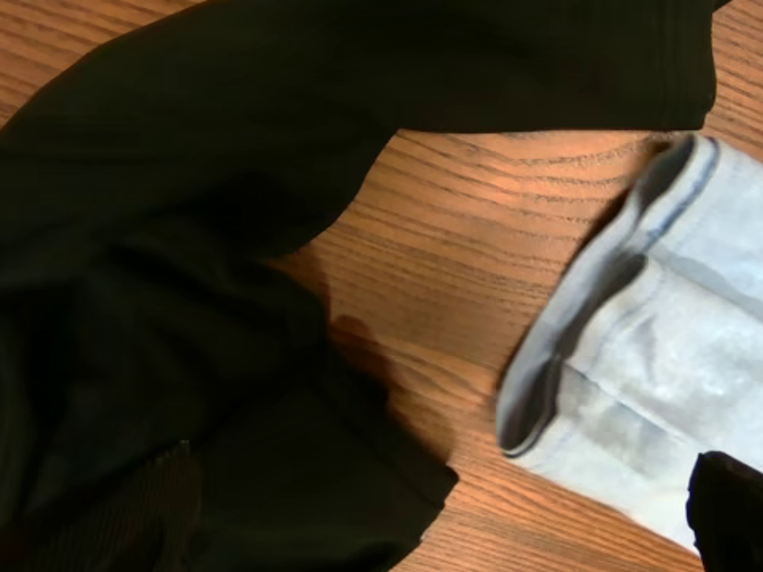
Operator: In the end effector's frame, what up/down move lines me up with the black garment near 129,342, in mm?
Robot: down 42 mm
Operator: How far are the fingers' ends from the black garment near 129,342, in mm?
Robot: 177 mm
